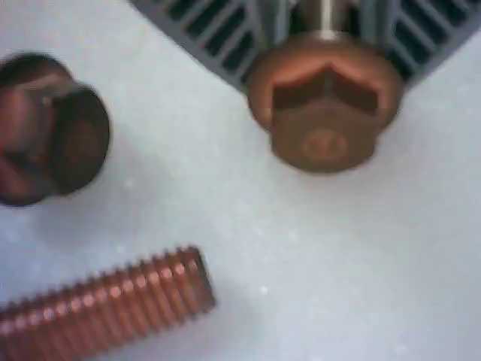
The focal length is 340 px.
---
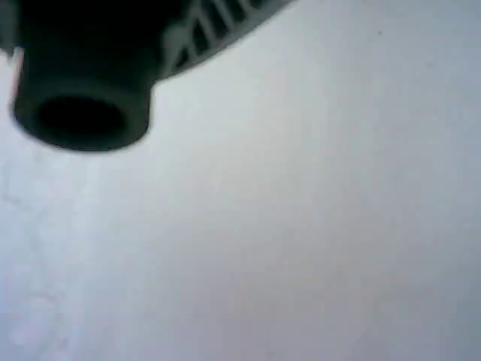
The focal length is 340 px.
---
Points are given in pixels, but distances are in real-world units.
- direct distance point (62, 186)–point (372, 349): 0.25 metres.
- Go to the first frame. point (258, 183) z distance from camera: 0.13 metres.
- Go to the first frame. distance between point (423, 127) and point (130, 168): 0.11 metres.
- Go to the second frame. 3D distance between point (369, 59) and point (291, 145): 0.08 metres.
